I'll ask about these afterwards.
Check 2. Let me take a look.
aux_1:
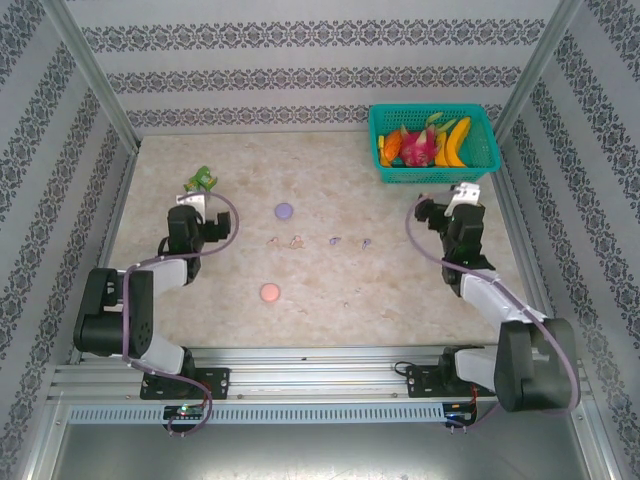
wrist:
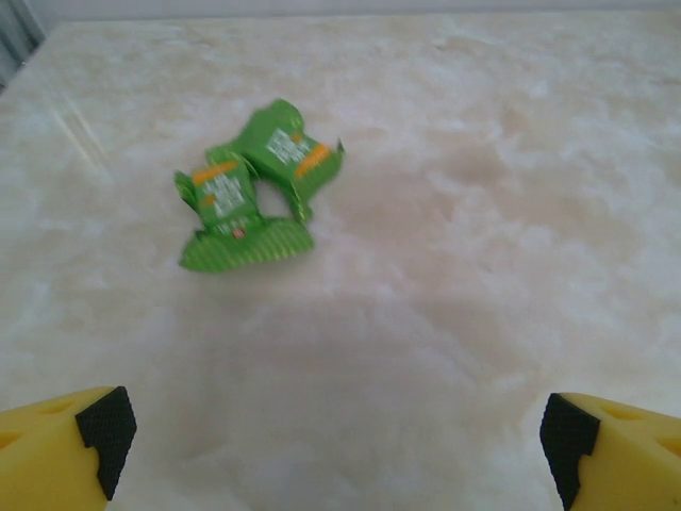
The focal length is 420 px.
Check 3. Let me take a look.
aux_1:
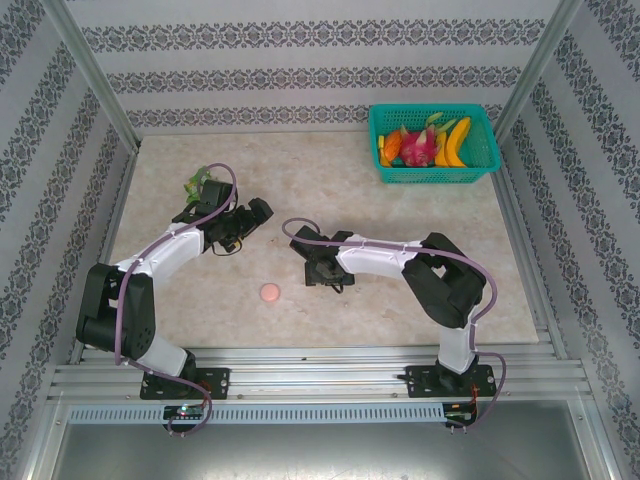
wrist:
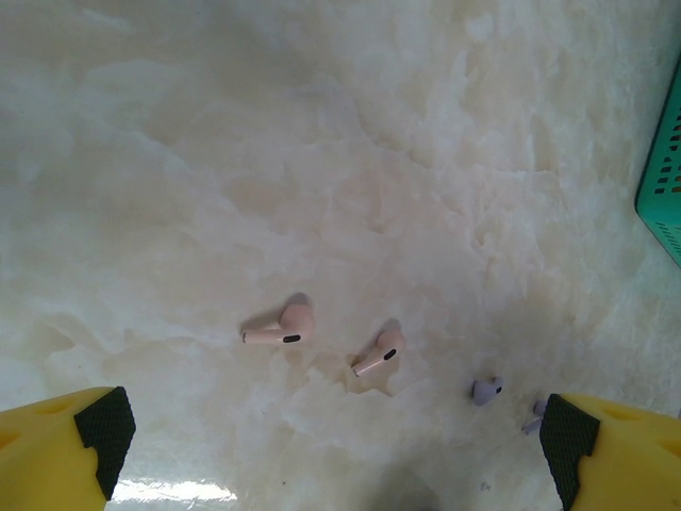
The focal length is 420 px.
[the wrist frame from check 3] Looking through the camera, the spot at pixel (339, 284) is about 21 centimeters away.
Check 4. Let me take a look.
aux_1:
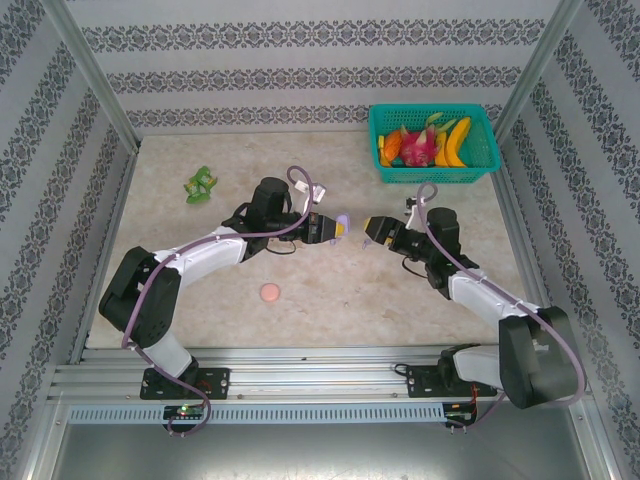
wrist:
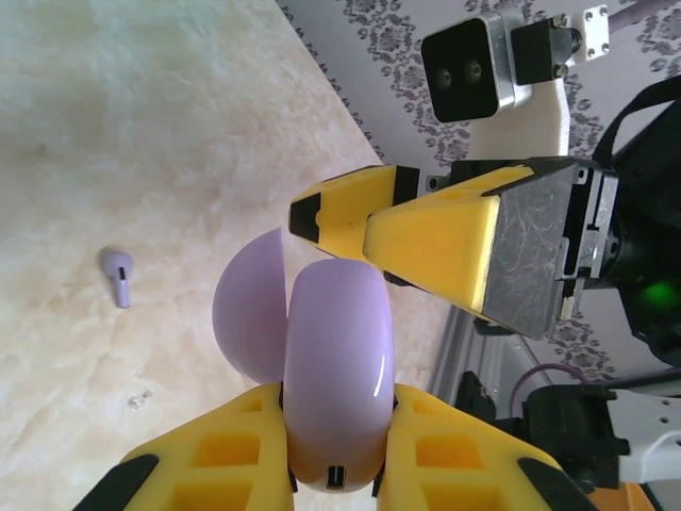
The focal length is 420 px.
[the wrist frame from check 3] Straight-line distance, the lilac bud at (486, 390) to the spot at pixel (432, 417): 4 centimeters.
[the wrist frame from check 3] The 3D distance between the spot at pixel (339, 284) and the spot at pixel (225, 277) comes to 6 centimeters.
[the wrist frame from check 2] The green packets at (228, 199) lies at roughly 22 centimeters from the camera.
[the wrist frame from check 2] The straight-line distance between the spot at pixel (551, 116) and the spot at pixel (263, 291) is 23 centimeters.
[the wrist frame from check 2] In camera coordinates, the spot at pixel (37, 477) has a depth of 7 centimeters.
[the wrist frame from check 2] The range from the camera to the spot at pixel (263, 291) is 21 centimeters.
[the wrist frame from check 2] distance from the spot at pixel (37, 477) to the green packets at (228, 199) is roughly 17 centimeters
